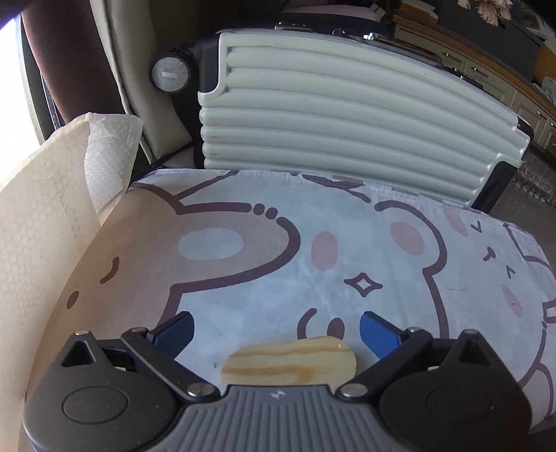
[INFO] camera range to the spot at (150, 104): 255 millimetres
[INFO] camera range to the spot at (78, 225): 216 millimetres
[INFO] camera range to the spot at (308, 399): 56 millimetres
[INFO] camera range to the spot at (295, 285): 226 millimetres
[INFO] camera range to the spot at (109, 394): 49 millimetres
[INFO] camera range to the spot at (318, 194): 299 millimetres
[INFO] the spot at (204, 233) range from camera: 259 millimetres
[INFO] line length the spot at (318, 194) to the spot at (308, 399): 266 millimetres
